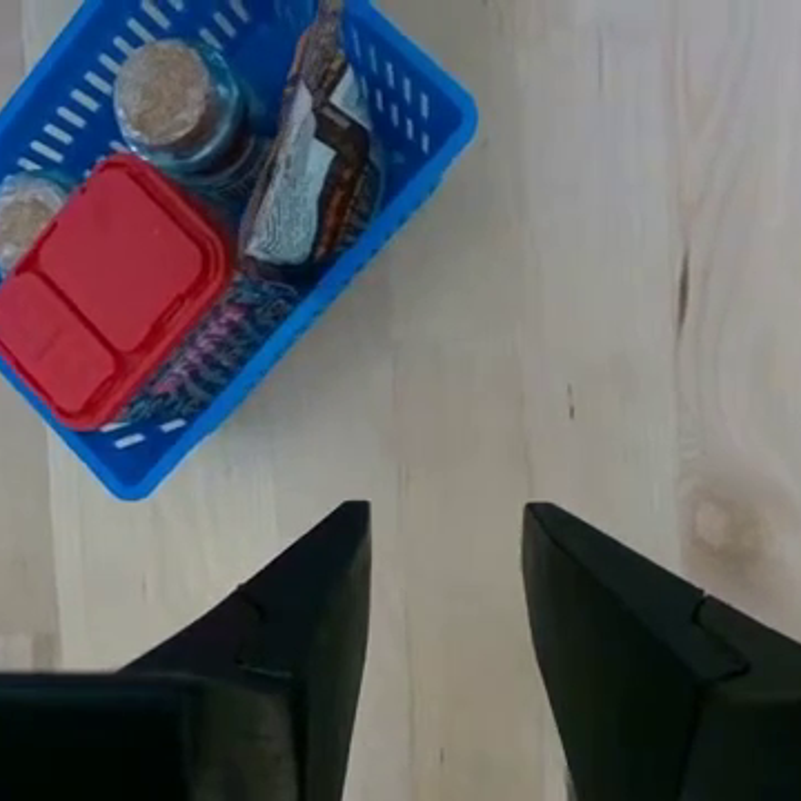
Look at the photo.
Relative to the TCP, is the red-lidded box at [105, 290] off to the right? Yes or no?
No.
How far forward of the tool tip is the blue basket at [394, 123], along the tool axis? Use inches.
6.0 inches.
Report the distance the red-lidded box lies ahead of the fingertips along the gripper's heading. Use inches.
3.4 inches.
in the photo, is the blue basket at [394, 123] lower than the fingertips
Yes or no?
No.
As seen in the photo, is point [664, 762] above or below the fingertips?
Below.
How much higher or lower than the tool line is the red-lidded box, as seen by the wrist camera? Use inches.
0.8 inches up.
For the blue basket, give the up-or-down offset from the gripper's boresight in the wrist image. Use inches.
2.5 inches up.
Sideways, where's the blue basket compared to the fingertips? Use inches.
0.2 inches left.
